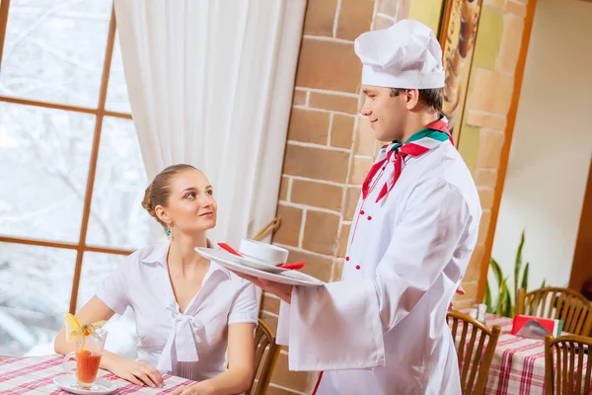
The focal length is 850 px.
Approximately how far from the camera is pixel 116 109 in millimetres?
3199

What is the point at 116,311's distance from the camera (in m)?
2.49

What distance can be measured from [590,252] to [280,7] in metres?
2.90

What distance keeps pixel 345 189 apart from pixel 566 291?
192cm

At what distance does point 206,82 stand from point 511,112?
6.98 ft

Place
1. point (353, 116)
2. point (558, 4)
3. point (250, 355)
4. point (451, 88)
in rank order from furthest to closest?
point (558, 4) > point (451, 88) > point (353, 116) > point (250, 355)

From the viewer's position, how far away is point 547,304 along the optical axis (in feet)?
17.7

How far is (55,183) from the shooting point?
3.19 m

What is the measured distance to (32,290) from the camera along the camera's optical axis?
3.21 metres

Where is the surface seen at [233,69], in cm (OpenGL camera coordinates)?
(-23, 47, -310)

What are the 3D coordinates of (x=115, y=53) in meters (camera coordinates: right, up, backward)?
(-0.67, 0.54, -3.19)

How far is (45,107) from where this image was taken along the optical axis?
124 inches

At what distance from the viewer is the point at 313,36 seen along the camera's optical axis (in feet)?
10.3

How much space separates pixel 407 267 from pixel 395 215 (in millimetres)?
205

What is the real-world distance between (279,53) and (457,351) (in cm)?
137

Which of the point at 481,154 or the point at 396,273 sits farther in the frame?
the point at 481,154

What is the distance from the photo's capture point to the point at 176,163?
3.06m

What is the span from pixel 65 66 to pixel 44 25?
6.5 inches

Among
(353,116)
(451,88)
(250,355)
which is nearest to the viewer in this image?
(250,355)

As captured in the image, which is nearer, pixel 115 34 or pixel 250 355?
pixel 250 355

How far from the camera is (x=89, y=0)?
3143 mm

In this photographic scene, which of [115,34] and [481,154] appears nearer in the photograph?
[115,34]

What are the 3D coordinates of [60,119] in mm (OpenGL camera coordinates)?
(-877, 289, -3170)
